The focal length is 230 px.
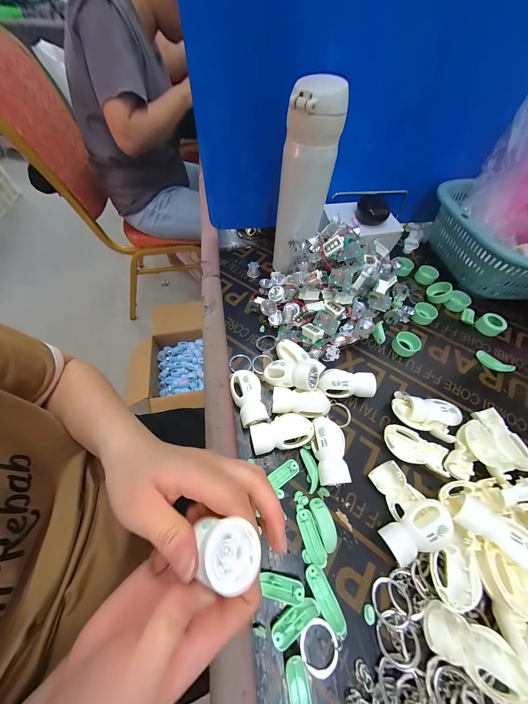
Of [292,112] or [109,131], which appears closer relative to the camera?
[292,112]

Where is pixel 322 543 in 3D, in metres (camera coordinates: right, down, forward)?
(0.053, 0.174, 0.209)

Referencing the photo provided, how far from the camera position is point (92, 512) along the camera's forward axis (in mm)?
258

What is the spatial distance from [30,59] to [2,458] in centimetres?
119.7

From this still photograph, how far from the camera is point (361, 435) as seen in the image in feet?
0.87

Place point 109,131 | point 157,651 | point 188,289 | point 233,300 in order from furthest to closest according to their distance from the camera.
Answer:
point 188,289, point 109,131, point 233,300, point 157,651

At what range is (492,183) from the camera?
1.194 feet

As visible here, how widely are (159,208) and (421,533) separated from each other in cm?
103.3

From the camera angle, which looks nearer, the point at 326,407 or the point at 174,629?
the point at 174,629

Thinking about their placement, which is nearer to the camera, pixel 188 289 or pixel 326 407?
pixel 326 407

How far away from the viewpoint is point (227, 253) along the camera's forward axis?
1.405 ft

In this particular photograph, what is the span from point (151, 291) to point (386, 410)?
1.45m

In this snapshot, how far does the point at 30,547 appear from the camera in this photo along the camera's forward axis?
202 millimetres

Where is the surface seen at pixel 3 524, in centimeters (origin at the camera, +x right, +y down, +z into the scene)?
(-21.0, 13.9, 18.4)

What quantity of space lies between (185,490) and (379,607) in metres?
0.20

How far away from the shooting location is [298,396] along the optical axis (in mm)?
257

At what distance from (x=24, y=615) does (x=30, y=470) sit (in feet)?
0.38

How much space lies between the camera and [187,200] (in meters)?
0.84

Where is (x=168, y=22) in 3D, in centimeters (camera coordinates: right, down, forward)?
(-28.3, -97.2, 67.5)

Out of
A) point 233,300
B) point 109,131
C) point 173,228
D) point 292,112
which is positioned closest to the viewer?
point 292,112

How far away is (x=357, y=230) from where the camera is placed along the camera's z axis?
1.124 ft

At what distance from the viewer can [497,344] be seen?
1.119 feet

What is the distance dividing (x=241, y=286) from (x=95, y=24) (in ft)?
2.69
